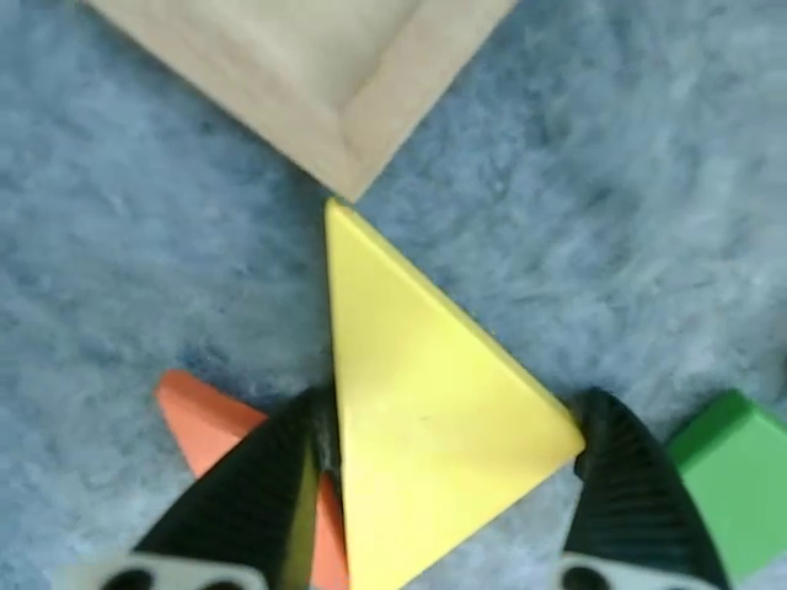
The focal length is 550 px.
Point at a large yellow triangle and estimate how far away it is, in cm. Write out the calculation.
Pixel: (451, 430)
Edge pixels: (339, 396), (539, 383)
Span in the image = sqrt((539 - 339)^2 + (396 - 383)^2) = 200 px
Real span: about 3.9 cm
Distance from the camera = focal length * real span / span in the image = 550 * 3.9 / 200 = 10.7 cm
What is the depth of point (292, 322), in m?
0.111
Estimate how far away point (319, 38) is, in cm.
8.7
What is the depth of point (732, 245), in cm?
10.1
